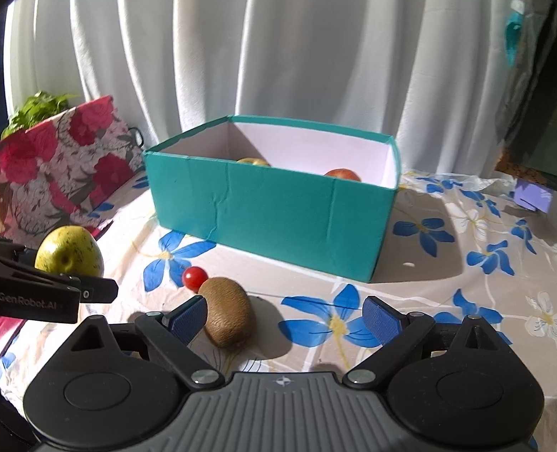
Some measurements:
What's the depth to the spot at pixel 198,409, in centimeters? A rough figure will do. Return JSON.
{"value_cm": 4}
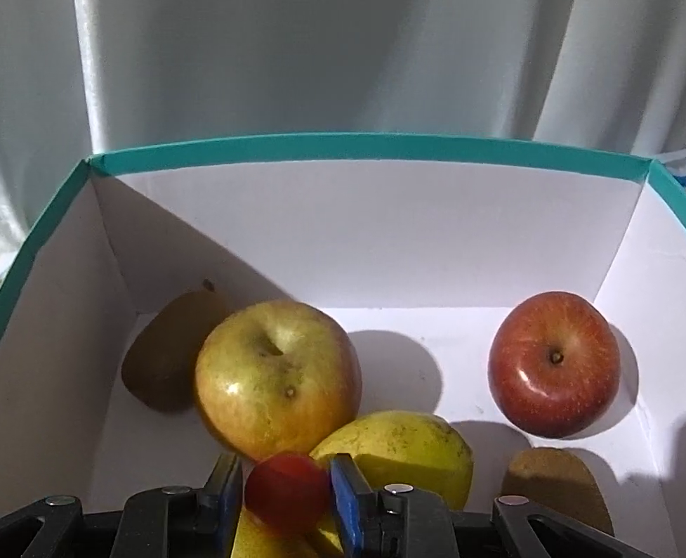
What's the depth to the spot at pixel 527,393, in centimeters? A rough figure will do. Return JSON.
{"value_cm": 21}
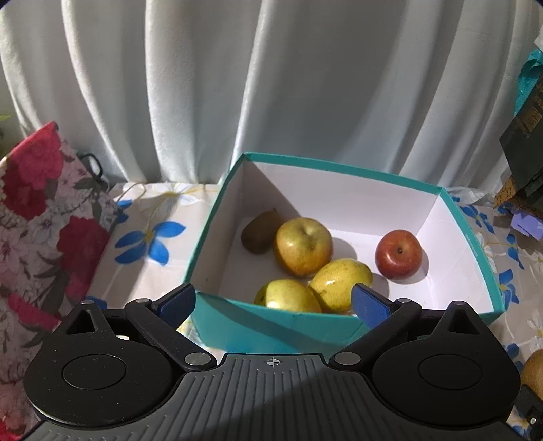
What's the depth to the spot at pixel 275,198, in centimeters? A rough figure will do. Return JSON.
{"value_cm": 35}
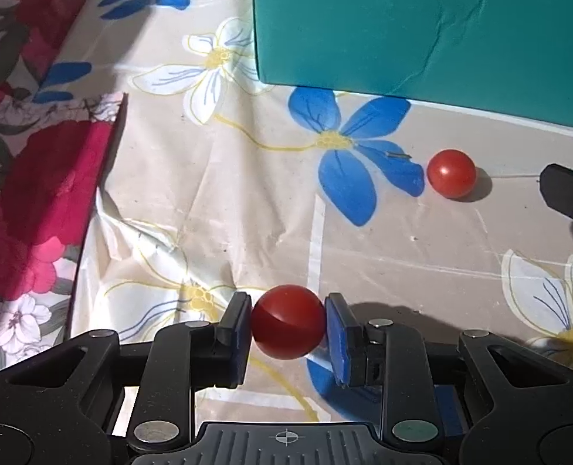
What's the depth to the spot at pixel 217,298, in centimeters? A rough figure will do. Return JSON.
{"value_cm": 20}
